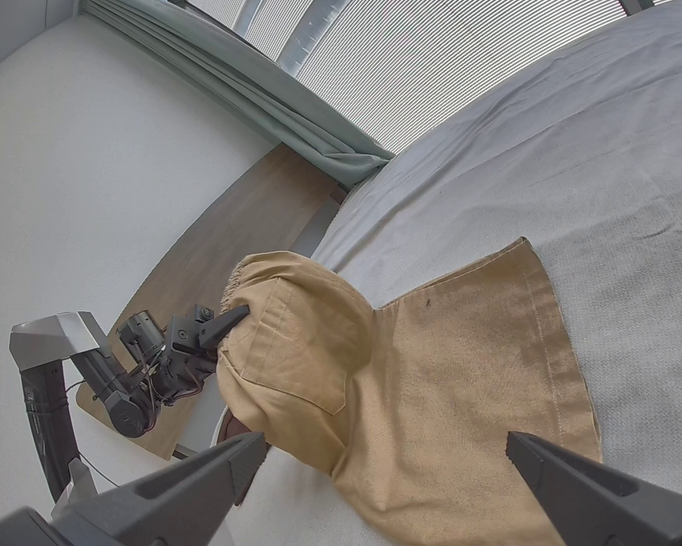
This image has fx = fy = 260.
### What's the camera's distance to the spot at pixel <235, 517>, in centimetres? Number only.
35.3

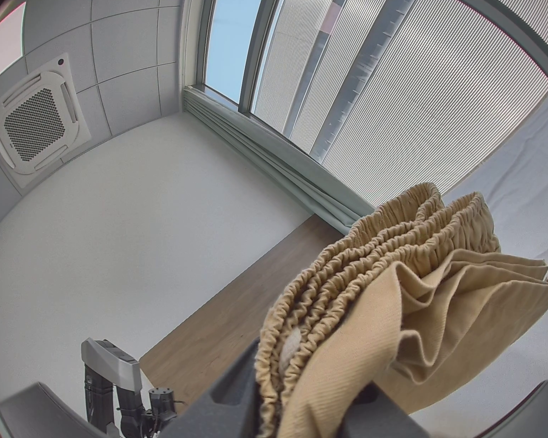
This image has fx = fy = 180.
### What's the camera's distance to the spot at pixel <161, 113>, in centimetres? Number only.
184.8

